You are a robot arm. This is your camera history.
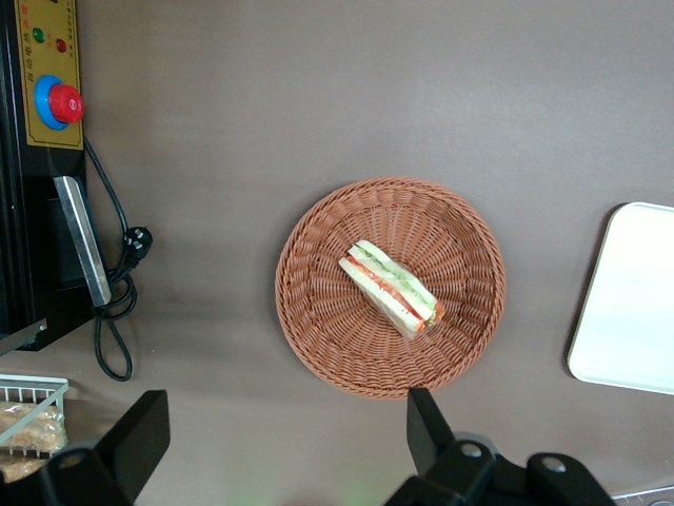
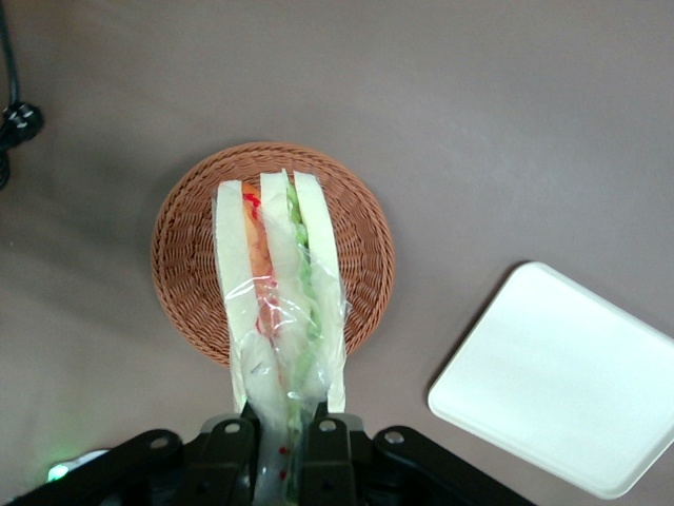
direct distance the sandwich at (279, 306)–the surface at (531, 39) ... 512 mm.
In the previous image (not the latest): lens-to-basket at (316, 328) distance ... 567 mm.
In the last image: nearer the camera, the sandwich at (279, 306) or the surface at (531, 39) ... The sandwich at (279, 306).
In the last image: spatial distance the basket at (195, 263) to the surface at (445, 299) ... 340 mm.
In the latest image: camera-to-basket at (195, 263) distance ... 533 mm.
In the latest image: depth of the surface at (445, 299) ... 567 mm.
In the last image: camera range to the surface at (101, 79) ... 486 mm.
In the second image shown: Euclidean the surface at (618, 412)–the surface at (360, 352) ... 407 mm.
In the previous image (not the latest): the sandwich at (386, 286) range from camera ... 500 mm.
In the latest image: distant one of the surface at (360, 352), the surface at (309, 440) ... The surface at (360, 352).
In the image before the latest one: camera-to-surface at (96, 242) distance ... 517 mm.
